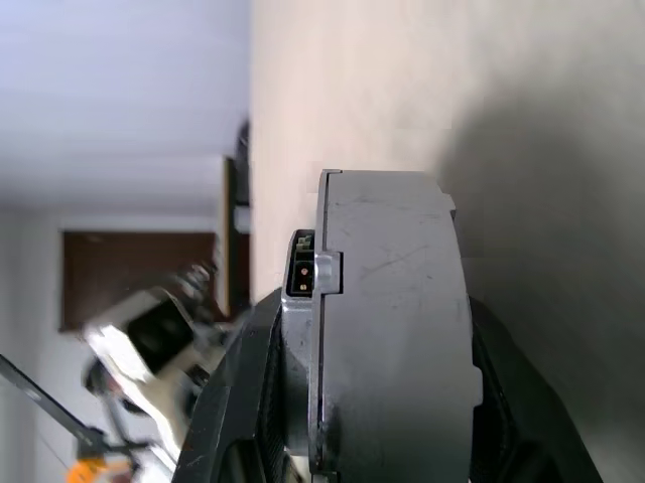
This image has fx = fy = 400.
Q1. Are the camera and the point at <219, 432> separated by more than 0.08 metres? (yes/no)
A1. No.

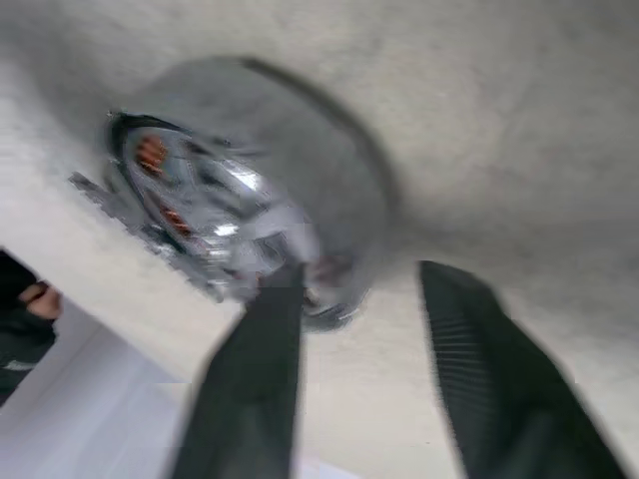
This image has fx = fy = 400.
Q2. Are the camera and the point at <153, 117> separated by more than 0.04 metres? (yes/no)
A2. Yes.

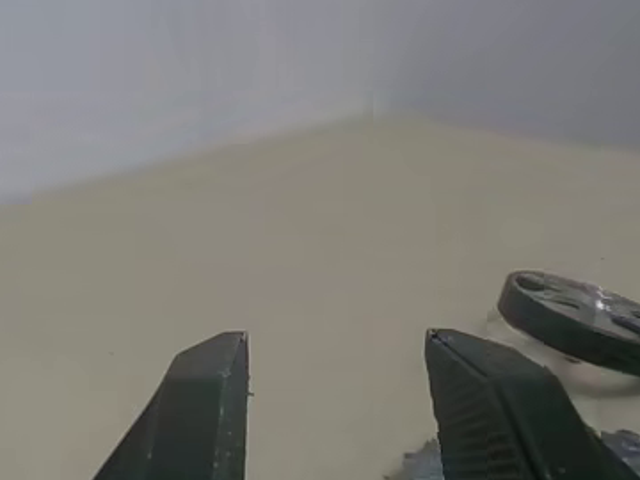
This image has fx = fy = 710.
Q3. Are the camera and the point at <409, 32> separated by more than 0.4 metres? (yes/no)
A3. Yes.

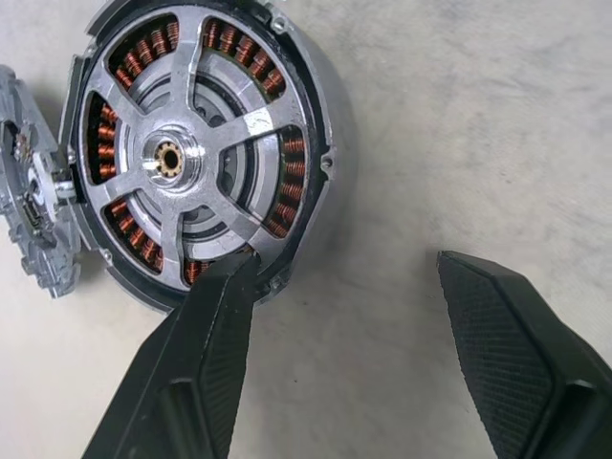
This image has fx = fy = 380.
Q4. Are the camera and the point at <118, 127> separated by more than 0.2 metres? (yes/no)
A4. No.

